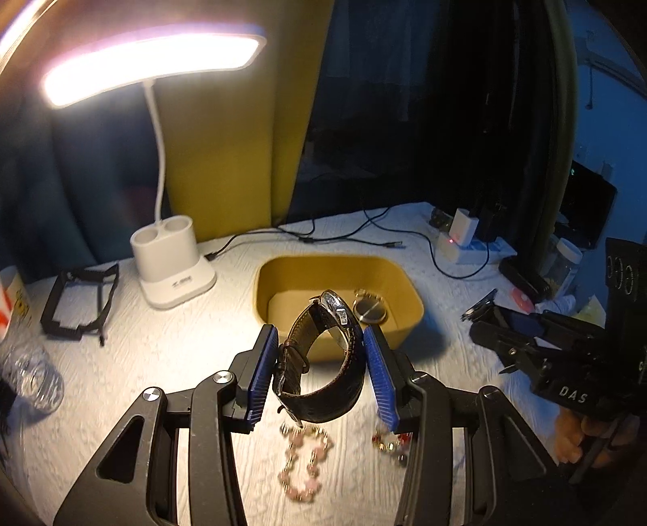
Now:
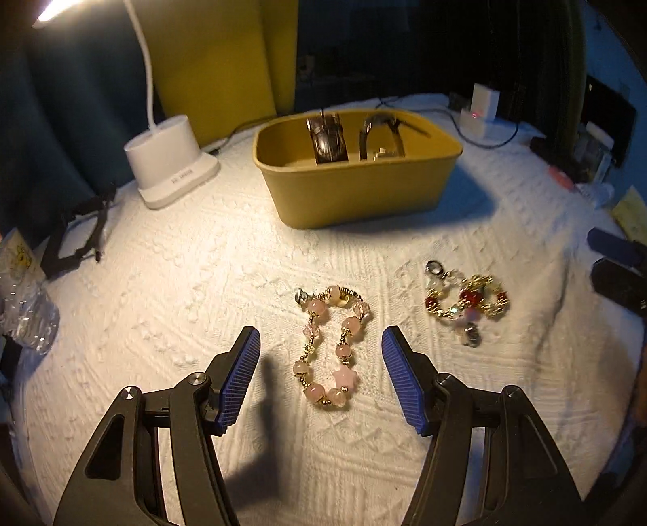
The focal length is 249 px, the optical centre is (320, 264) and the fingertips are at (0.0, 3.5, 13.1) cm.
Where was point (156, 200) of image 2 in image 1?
[158, 303]
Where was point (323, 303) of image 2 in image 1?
[299, 434]
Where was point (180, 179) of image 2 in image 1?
[179, 285]
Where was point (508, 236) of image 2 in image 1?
[452, 378]
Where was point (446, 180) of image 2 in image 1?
[407, 334]
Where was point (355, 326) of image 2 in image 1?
[320, 453]
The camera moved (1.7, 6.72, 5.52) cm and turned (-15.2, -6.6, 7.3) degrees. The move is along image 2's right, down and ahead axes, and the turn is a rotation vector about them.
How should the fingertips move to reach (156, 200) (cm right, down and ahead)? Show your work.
In image 1: (158, 303)
Lens distortion: too large to triangulate
Estimated depth ~ 22.4 cm
Right of the camera ~ -18.1 cm
Down from the camera ~ -7.0 cm
From the fingertips = (right, down, depth) - fingertips = (-18.1, -7.0, 22.4) - (0.0, 3.5, 13.1) = (-18.1, -10.5, 9.3) cm
Is that point where the fingertips would close? no
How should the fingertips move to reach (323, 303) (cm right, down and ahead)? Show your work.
In image 1: (299, 434)
Lens distortion: too large to triangulate
Estimated depth ~ 13.9 cm
Right of the camera = (x - centre x) * depth / focal length = (323 - 320) * 13.9 / 249 = 0.2 cm
Down from the camera = (y - centre y) * depth / focal length = (303 - 264) * 13.9 / 249 = 2.2 cm
From the fingertips = (right, down, depth) - fingertips = (0.2, 2.2, 13.9) - (0.0, 3.5, 13.1) = (0.2, -1.3, 0.8) cm
Is that point where the fingertips would close? maybe
